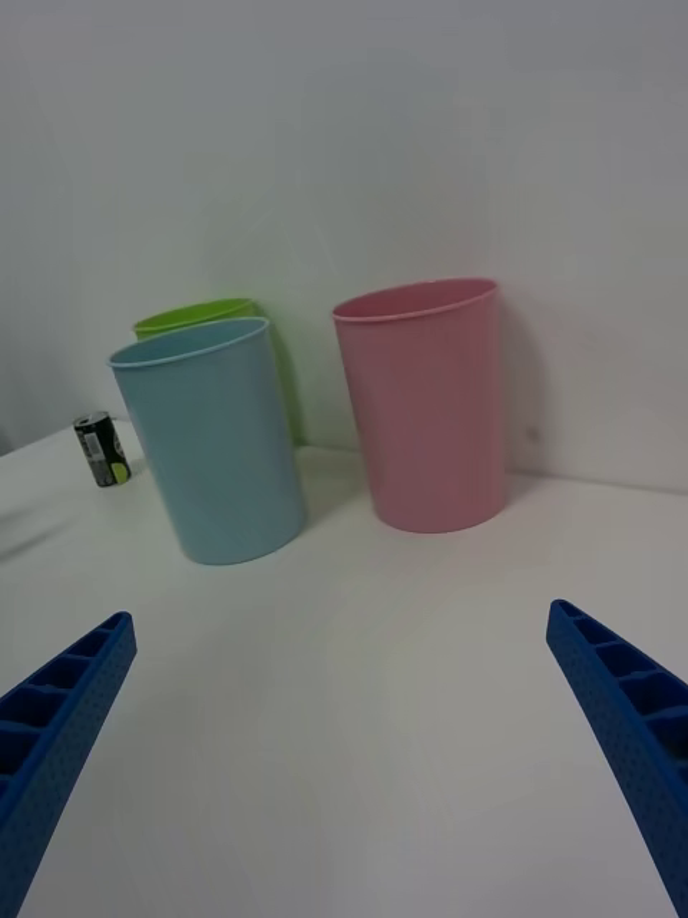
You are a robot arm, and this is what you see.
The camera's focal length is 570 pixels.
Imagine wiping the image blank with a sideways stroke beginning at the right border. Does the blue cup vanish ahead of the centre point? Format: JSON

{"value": "no"}

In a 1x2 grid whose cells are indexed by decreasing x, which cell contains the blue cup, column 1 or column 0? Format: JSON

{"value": "column 1"}

